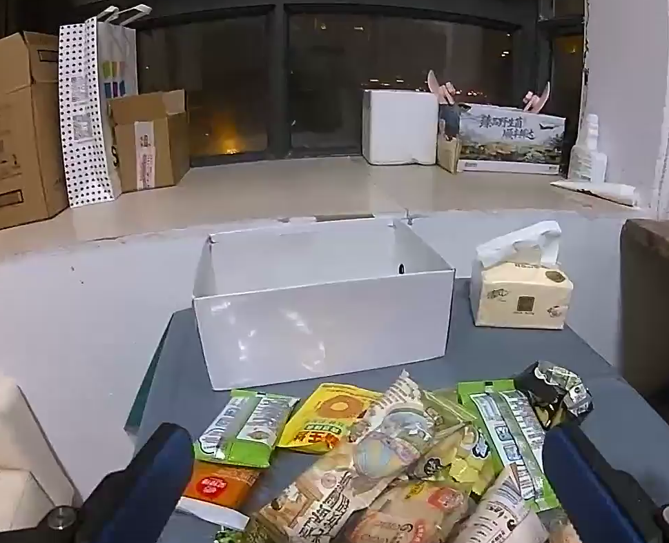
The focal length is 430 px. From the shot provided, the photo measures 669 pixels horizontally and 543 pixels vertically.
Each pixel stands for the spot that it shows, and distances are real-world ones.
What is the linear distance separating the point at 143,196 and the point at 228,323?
1.680 feet

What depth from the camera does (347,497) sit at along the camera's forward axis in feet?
0.898

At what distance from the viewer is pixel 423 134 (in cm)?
95.5

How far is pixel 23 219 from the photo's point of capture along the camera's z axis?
70.3cm

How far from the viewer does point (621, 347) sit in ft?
2.762

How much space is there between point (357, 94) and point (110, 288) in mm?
803

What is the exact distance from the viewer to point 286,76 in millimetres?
1016

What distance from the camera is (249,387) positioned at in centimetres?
46.6

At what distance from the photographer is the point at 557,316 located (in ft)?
1.753

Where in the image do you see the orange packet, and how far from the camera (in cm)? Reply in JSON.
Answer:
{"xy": [217, 489], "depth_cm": 29.0}

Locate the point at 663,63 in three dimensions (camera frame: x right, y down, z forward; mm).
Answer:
(645, -443, 587)

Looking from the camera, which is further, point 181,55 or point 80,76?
point 181,55

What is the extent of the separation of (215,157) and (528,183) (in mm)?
782

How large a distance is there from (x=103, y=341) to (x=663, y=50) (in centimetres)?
119.3

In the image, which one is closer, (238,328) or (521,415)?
(521,415)

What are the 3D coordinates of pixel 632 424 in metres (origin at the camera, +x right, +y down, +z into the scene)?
(0.330, 0.167, 0.365)

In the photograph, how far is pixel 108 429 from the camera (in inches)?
28.31

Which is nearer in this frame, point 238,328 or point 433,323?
point 238,328
